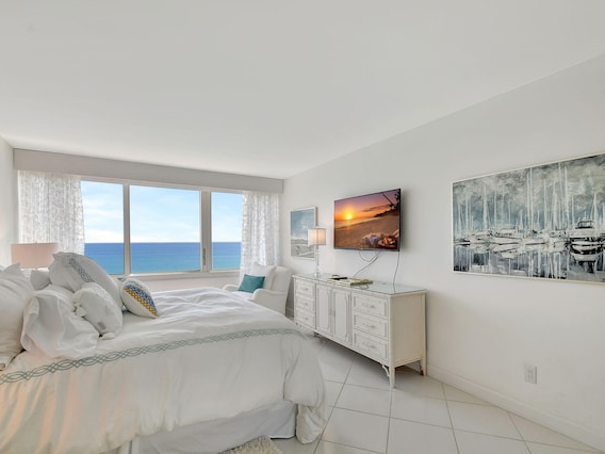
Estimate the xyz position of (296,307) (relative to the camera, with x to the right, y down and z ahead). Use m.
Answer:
(-0.09, 1.13, 4.22)

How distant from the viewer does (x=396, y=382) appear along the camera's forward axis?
9.38ft

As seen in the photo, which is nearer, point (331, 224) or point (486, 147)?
point (486, 147)

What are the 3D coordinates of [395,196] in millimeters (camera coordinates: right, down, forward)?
(987, -323, 3230)

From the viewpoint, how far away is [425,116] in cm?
284

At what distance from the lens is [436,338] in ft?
9.58

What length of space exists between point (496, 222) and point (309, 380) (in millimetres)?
1891

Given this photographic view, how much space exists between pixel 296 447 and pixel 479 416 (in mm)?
1415

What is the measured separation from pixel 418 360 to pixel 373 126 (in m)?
2.38

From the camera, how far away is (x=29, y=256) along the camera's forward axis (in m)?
2.91

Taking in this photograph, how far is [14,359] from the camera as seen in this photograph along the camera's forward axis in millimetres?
1400

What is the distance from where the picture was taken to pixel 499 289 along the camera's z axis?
245cm

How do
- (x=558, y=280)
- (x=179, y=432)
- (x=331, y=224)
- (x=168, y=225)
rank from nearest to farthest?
(x=179, y=432)
(x=558, y=280)
(x=331, y=224)
(x=168, y=225)

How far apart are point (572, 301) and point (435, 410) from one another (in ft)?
4.11

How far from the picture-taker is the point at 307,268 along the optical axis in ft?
16.0

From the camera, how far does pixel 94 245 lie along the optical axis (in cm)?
430

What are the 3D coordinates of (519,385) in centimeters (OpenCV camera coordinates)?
(163, 119, 232)

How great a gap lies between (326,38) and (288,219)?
12.5 ft

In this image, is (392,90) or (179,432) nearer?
(179,432)

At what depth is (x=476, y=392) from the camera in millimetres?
2572

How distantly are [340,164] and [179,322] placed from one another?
2980 mm

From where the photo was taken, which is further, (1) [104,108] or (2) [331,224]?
(2) [331,224]

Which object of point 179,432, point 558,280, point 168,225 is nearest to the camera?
point 179,432
